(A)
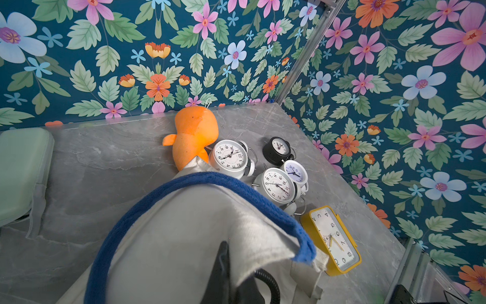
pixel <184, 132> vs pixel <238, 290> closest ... pixel <238, 290>
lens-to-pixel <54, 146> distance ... 38.1 centimeters
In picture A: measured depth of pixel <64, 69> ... 35.9 centimeters
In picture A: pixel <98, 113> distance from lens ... 45.8 centimeters
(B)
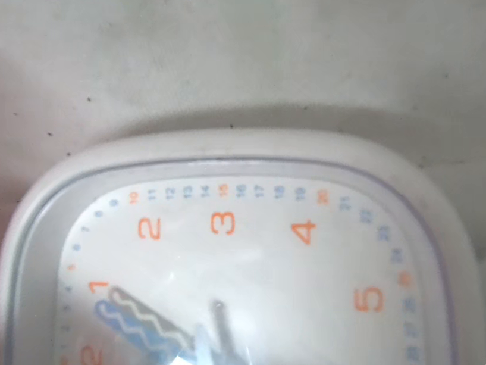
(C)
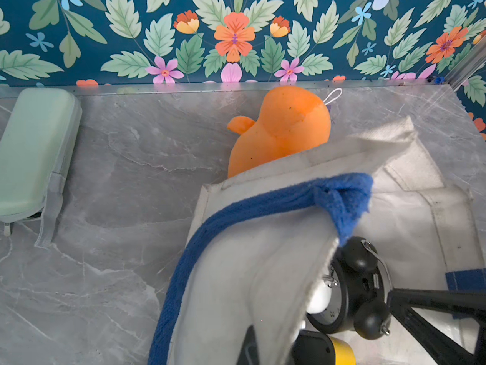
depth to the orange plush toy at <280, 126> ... 36.4 centimeters
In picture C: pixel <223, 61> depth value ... 48.5 centimeters
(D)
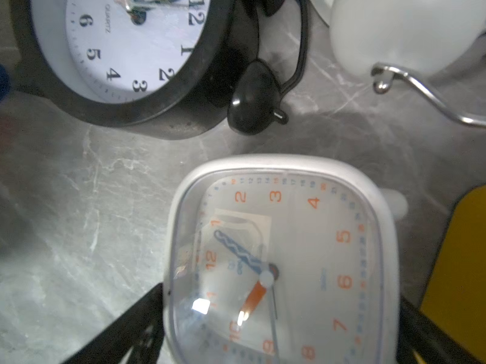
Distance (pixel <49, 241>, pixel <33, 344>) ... 7.6 centimeters
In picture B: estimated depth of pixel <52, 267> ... 8.6 centimeters
